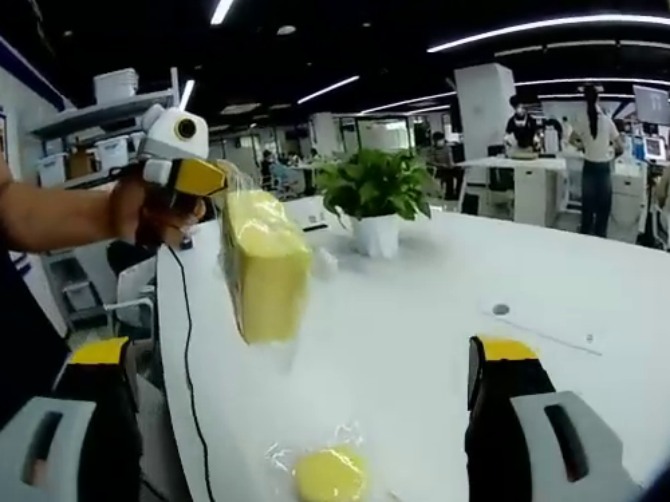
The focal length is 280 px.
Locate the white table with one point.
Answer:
(462,344)

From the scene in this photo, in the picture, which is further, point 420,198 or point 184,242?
point 184,242

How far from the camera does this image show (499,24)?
7.590 ft

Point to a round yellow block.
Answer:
(330, 481)

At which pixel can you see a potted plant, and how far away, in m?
(378,192), 0.740 m

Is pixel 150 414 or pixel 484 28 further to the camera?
pixel 484 28

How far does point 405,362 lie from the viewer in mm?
431

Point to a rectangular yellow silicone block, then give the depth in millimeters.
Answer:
(268,260), 133 millimeters

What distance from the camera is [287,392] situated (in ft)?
1.292

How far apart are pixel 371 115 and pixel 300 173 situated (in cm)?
196.9

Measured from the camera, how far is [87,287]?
1.696 metres

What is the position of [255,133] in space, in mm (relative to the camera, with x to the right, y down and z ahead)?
(-1615, -2416, 5272)

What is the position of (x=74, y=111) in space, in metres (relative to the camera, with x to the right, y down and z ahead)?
(-2.010, -1.029, 1.273)

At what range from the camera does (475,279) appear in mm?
629

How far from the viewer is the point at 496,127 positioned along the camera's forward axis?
4.372 metres

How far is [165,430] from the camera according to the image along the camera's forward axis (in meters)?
0.304

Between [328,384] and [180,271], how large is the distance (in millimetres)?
764

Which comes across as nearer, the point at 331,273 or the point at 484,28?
the point at 331,273

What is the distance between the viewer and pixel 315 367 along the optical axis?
44.6cm

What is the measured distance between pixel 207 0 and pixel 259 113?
355.6 cm

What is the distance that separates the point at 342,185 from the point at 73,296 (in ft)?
8.145
